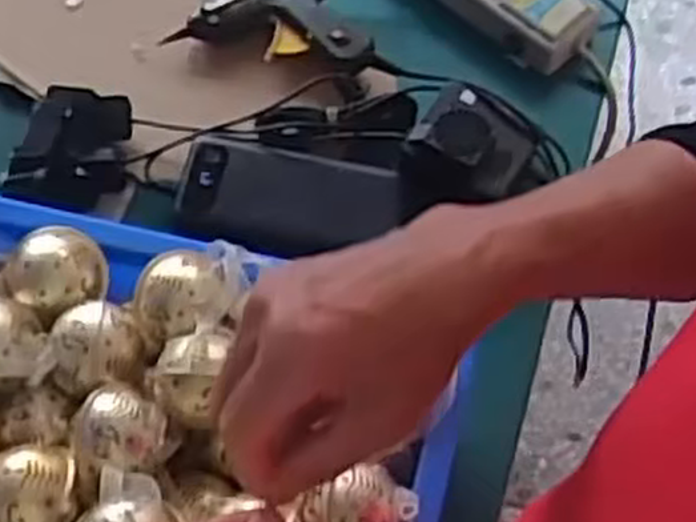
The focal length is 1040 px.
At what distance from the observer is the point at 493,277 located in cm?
37.3

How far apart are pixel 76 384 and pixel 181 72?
291 millimetres

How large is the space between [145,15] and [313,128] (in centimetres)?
17.7

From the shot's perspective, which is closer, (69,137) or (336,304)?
(336,304)

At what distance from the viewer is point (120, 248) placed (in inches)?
24.72

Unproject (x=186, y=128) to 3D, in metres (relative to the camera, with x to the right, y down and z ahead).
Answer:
(-0.114, -0.094, 0.741)

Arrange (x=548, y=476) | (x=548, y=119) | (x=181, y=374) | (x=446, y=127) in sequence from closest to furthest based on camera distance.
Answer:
(x=181, y=374) → (x=446, y=127) → (x=548, y=119) → (x=548, y=476)

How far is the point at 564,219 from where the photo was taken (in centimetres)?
39.5

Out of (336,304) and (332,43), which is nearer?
(336,304)

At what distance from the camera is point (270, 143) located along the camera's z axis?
72.0 centimetres

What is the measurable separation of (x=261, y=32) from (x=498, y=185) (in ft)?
0.722

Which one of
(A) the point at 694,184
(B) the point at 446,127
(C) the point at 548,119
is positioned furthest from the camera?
(C) the point at 548,119

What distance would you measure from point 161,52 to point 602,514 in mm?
542

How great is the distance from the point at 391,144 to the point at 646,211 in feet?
1.039

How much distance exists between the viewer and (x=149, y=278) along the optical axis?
58.8cm

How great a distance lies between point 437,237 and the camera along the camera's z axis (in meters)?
0.381

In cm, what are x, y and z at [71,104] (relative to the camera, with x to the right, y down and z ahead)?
(-18.9, -10.7, 71.3)

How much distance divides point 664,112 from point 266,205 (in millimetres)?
1085

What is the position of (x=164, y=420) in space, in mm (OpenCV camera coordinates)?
(-97, 84, 547)

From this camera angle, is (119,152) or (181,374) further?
(119,152)

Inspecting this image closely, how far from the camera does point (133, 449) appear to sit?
1.781 feet

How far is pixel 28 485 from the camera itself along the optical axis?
524 mm

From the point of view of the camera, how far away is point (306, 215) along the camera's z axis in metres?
0.702
